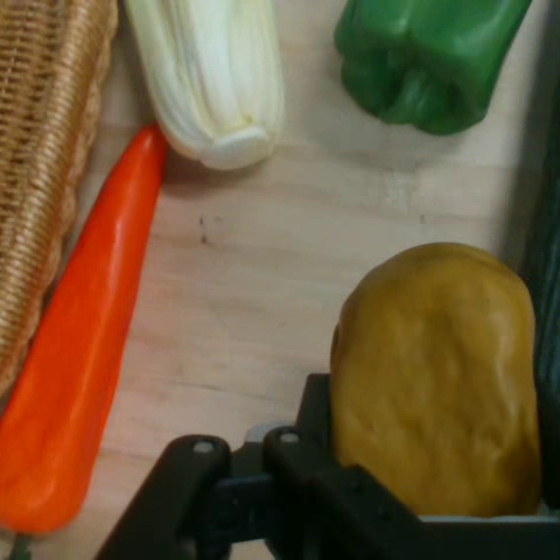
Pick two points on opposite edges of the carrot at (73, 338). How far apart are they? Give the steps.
Actual span ≈ 16.1 cm
Endpoints: (19, 533), (127, 147)
Span in the image = sqrt((127 - 19)^2 + (533 - 147)^2) = 401 px
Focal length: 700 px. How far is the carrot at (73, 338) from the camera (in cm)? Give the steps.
Depth = focal length * actual span / span in the image = 700 * 16.1 / 401 = 28.1 cm
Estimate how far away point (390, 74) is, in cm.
27.8
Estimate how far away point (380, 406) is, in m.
0.151
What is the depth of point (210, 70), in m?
0.275
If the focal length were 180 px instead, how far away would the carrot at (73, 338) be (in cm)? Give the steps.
Depth = focal length * actual span / span in the image = 180 * 16.1 / 401 = 7.2 cm
